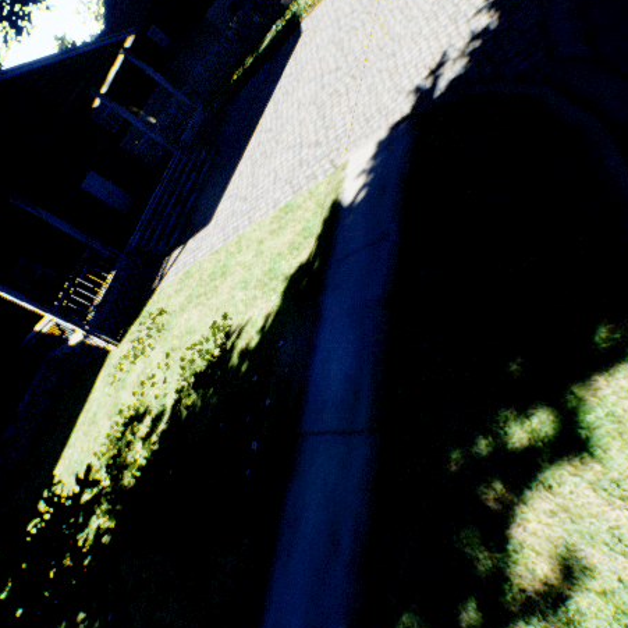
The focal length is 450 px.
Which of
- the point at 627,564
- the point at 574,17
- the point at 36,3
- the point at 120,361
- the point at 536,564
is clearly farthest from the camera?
the point at 36,3

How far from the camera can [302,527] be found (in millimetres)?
4174

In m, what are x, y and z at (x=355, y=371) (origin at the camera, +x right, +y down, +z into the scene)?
(0.38, 0.54, 4.57)

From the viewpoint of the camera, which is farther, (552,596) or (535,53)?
(535,53)

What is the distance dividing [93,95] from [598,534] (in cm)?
1666

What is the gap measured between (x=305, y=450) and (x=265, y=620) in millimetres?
1395

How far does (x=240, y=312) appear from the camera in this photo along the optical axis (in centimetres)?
748

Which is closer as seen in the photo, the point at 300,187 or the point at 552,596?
the point at 552,596

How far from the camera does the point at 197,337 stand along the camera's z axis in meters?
8.40

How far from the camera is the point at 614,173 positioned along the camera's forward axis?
3.48 meters

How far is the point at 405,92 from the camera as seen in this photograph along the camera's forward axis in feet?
21.5

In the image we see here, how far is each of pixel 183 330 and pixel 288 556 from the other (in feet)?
19.3

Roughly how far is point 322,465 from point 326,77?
8817mm

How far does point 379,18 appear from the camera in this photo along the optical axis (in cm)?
900

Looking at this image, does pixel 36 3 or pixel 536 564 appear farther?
pixel 36 3

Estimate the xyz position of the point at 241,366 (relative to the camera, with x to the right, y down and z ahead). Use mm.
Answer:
(-1105, 756, 6577)

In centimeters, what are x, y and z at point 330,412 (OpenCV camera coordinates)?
(13, 95, 457)

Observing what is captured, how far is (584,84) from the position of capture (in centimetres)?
417

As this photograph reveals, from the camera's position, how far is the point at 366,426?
4.15 m

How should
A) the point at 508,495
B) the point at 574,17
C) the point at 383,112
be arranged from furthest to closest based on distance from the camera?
the point at 383,112, the point at 574,17, the point at 508,495

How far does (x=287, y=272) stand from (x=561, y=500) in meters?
4.74

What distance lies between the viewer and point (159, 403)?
27.2 feet

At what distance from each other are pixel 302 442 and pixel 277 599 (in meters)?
1.31
